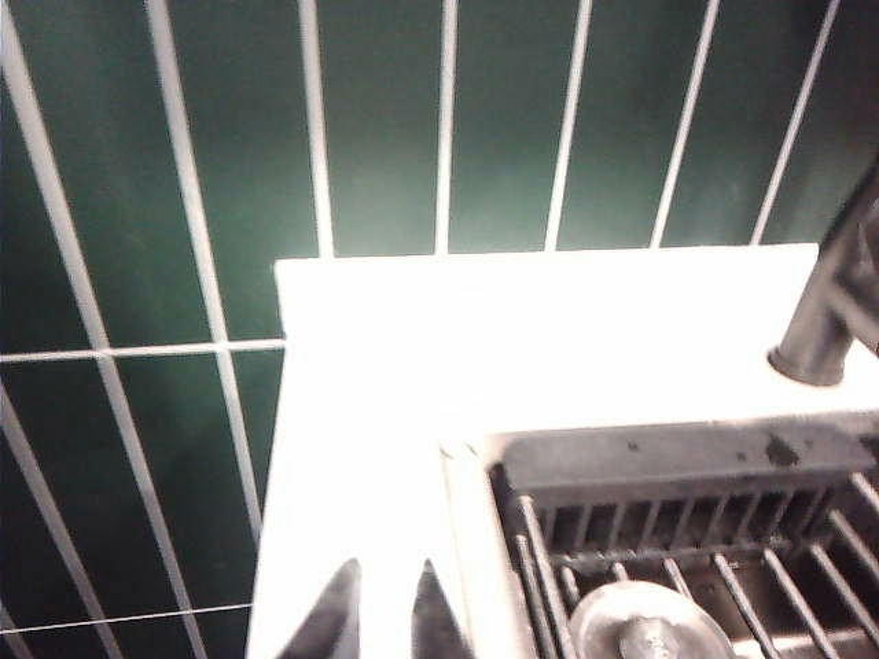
If you swept your gaze across the photo from one side edge to the other, which edge, right or left, should you start from to reach the faucet at x=838, y=309 as late as possible?
left
Which way must the camera pan, right or left, for the faucet at x=838, y=309 to arrive at the middle of the frame?
right
